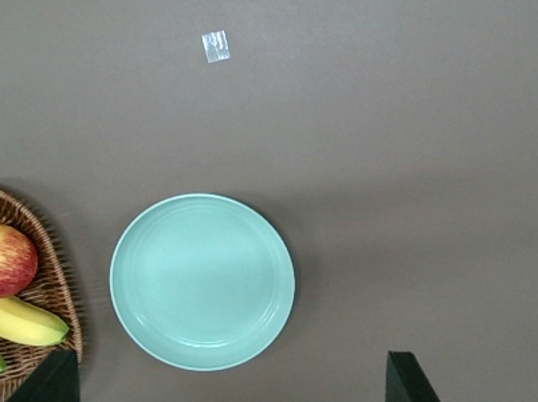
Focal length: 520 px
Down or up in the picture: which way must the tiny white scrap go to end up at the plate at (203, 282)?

down

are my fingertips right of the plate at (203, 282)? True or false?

true

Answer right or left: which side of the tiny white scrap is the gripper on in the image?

right

